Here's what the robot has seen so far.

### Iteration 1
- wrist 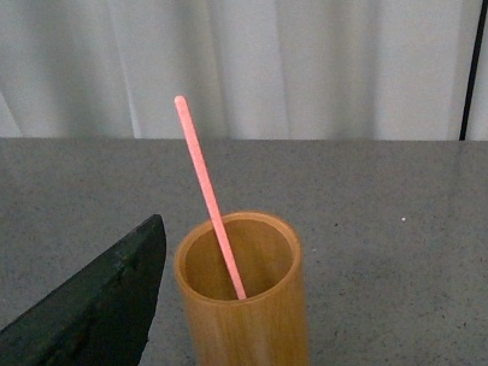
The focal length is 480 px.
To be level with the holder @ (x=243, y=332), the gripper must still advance 95 mm.
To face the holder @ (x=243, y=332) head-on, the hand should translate 48 mm to the left and 165 mm down.

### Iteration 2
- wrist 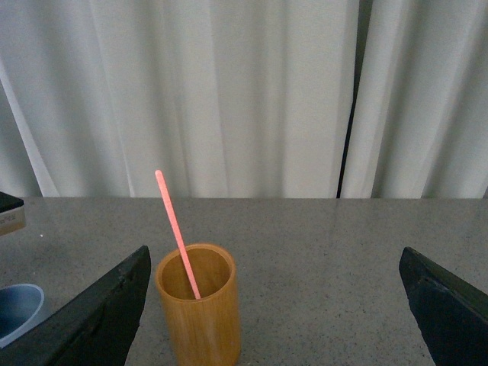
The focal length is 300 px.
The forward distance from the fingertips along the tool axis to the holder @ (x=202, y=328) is 95 mm.

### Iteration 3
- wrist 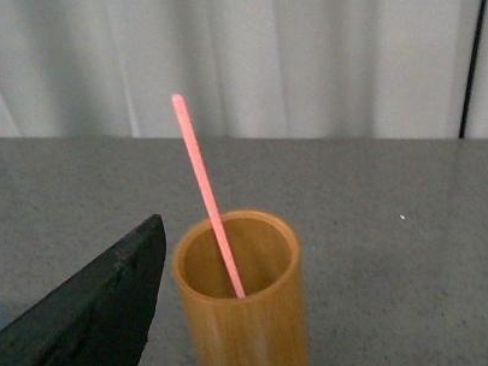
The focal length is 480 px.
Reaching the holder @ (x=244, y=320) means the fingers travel 47 mm to the left, 155 mm down and 96 mm forward.
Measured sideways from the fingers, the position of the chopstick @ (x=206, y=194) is 77 mm to the left.
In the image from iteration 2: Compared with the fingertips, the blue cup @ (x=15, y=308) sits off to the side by 245 mm to the left.
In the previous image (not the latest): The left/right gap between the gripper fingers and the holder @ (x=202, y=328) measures 46 mm to the left.
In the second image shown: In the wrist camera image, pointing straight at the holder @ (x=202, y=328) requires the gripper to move down.
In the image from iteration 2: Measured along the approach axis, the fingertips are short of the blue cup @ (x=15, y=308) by 129 mm.
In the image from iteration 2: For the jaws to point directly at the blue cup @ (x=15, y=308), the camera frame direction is down.
